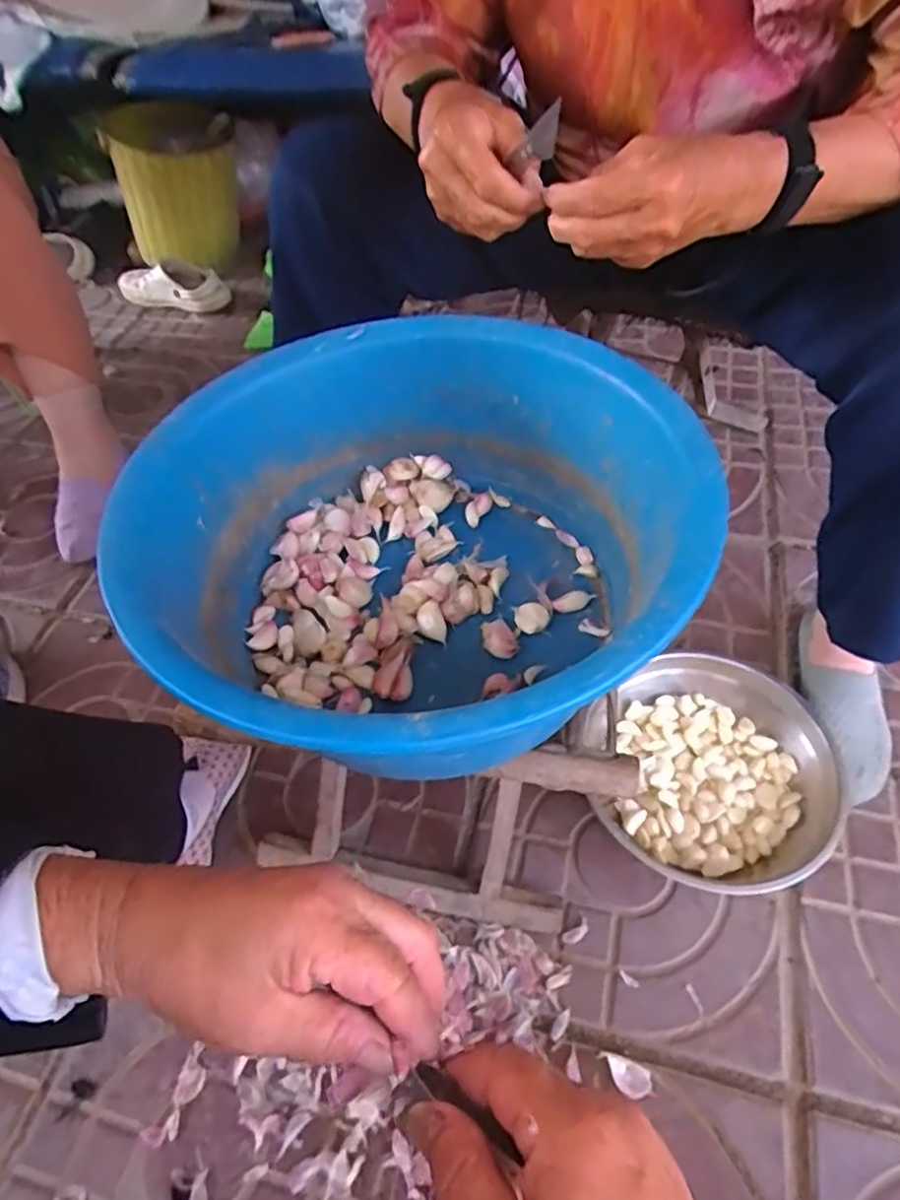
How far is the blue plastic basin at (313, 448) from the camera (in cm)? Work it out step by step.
Edge pixels: (97, 549), (722, 549)
True size: about 41.1 cm
Size in pixels = 722 - 97 = 625 px
Focal length: about 670 px
Distance from the camera = focal length * true size / size in pixels = 670 * 41.1 / 625 = 44.1 cm
